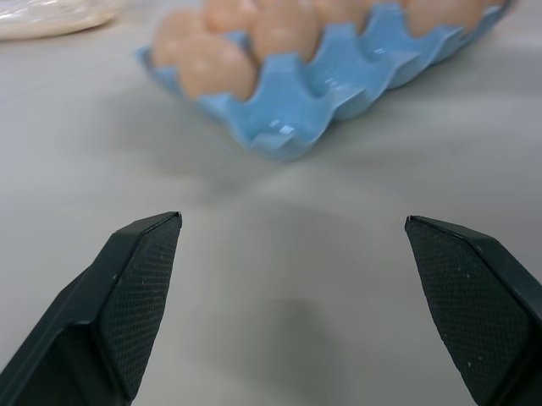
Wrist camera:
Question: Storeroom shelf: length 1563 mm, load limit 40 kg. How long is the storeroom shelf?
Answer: 1563 mm.

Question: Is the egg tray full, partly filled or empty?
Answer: Partly filled.

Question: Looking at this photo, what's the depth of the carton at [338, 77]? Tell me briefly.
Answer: Close to 19 cm.

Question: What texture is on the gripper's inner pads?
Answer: They have a fine grid of small bumps.

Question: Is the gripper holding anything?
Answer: No, nothing.

